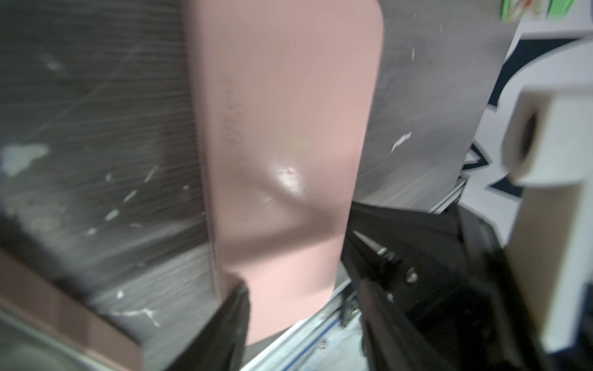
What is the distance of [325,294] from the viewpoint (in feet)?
0.43

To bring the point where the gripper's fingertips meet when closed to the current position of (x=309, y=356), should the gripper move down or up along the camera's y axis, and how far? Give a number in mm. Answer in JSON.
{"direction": "down", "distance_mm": 146}

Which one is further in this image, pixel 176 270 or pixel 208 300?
pixel 208 300

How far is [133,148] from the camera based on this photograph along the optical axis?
75mm

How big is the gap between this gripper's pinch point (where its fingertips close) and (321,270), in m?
0.03

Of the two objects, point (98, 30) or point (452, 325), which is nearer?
point (98, 30)

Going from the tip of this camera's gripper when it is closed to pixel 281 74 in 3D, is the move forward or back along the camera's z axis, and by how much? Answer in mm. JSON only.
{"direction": "back", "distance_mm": 30}

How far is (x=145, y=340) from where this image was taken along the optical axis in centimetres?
10.7

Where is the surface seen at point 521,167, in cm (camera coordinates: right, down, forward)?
(8.1, -0.4, 7.5)

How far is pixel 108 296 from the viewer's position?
0.287 ft

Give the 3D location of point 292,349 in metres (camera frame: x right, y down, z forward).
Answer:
(-0.008, 0.168, 0.219)

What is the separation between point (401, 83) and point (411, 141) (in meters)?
0.07

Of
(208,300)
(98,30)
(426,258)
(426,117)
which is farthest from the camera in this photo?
(426,117)

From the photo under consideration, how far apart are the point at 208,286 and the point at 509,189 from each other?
0.57 metres

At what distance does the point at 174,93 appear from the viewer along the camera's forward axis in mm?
76

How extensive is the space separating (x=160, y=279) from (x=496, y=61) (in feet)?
1.56

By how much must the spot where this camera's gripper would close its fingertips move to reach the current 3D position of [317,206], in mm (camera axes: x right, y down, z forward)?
(9, -39, 5)

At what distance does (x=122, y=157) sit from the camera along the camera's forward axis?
0.242 ft

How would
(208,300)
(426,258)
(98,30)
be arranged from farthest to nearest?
(208,300) → (426,258) → (98,30)

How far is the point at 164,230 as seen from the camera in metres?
0.09

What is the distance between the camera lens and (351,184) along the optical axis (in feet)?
0.35

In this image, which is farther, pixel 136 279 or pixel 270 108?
pixel 136 279

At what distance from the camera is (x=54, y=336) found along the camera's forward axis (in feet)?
0.22

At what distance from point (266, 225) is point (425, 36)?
0.19 meters

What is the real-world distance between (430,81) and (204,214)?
226mm

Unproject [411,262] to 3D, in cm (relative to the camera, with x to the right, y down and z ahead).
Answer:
(5.3, 3.6, 9.8)

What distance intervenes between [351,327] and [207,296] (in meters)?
0.27
